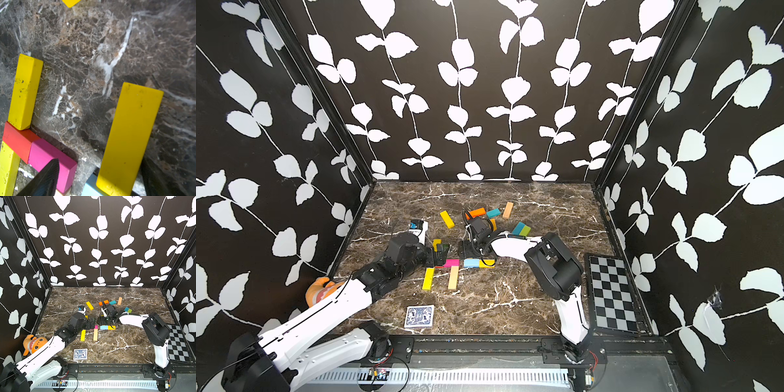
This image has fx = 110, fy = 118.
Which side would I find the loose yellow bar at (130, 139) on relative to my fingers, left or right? right
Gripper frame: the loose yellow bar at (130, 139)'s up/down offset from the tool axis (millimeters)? up by 23 mm
